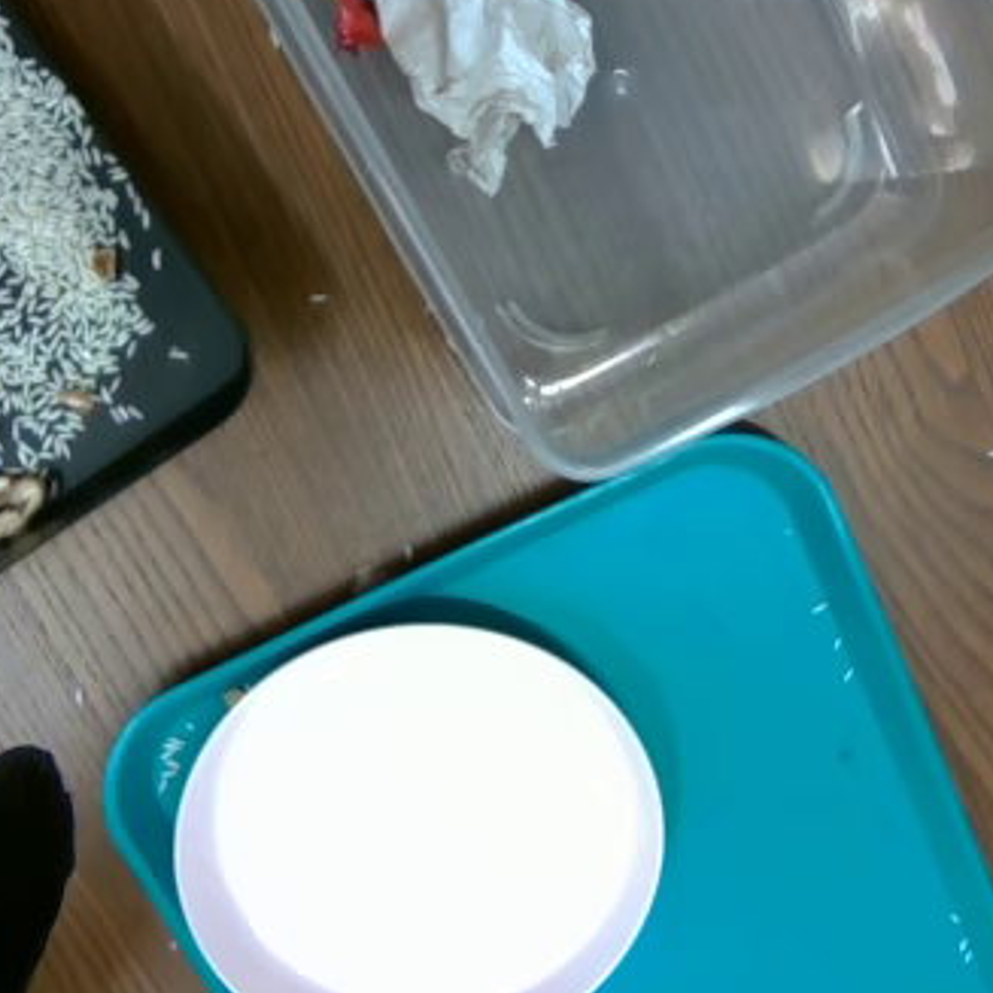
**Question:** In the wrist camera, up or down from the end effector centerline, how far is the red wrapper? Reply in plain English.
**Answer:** Nudge it 0.054 meters up.

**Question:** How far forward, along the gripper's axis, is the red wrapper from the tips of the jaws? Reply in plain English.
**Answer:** 0.278 meters along the approach axis.

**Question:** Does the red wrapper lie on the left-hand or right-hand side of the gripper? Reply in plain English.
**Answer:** Left, no doubt.

